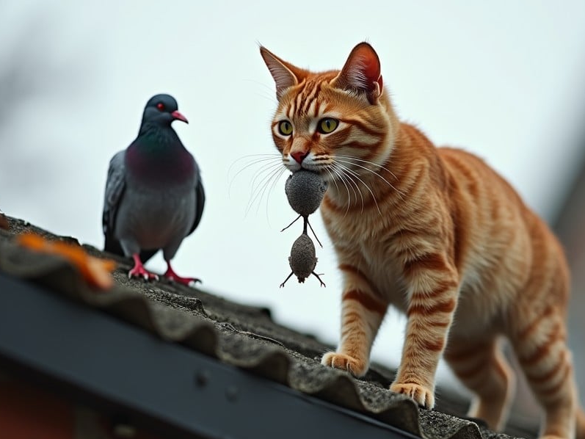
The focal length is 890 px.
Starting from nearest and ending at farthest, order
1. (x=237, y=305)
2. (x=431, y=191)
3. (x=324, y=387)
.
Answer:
1. (x=324, y=387)
2. (x=431, y=191)
3. (x=237, y=305)

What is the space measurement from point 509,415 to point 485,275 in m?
2.48

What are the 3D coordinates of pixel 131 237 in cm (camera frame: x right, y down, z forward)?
(-63, 7, 350)

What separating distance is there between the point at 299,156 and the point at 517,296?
4.14 ft

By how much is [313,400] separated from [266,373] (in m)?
0.14

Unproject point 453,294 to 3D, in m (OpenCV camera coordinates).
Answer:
(0.55, 0.26, 3.06)

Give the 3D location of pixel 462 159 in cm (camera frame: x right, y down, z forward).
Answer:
(73, -26, 381)

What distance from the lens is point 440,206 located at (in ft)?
10.3

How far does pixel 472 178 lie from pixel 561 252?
708 millimetres

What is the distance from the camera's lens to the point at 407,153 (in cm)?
327

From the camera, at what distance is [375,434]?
6.80ft

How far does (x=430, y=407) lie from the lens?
2.74 meters

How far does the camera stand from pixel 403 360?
297cm

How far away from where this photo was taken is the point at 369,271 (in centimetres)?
326

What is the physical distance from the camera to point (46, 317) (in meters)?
1.66

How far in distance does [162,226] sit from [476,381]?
1.52 m

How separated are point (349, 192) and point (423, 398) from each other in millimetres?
840

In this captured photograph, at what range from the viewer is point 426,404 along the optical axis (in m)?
2.72

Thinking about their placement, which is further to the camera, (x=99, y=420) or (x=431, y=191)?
(x=431, y=191)

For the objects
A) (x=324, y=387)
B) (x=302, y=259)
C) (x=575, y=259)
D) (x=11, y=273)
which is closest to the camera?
(x=11, y=273)

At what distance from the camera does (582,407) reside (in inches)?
588

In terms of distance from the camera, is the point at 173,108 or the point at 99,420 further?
the point at 173,108
